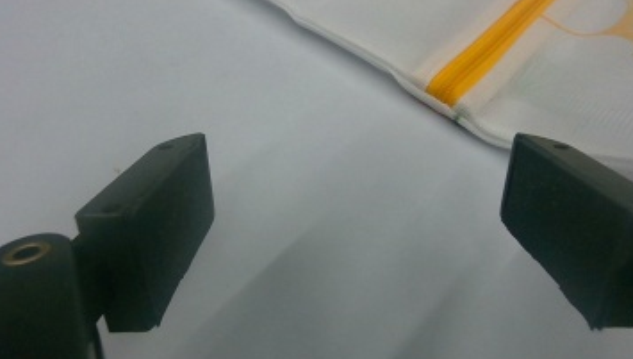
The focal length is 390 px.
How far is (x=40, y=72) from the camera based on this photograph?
0.588 feet

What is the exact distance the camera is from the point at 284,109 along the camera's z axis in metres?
0.155

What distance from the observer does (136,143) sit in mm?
152

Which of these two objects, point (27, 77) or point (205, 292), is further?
point (27, 77)

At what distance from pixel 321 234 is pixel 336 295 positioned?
2.0 centimetres

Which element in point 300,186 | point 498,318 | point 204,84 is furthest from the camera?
point 204,84

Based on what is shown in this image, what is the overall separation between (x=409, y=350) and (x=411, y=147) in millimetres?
69

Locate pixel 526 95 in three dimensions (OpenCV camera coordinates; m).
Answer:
(0.084, -0.034, 0.150)

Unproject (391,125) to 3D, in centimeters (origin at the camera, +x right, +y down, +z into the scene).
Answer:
(2.9, -2.1, 14.7)

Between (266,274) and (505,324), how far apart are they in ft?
0.229

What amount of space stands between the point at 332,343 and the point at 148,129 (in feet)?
0.352

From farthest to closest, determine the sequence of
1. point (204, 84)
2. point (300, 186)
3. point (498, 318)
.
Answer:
point (204, 84) > point (300, 186) > point (498, 318)

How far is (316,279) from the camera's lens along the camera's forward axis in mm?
117

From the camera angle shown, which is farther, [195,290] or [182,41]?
[182,41]

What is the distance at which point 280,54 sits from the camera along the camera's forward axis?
6.84 inches

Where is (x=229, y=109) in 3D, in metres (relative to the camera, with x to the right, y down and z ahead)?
(-0.035, -0.028, 0.158)

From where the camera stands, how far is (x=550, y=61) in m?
0.159

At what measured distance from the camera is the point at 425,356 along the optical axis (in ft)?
0.339

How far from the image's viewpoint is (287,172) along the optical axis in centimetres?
13.9

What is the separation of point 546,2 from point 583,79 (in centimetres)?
5.2

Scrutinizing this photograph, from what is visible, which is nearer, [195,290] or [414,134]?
[195,290]

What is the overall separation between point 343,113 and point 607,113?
0.102m

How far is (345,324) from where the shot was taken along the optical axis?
11.0 cm
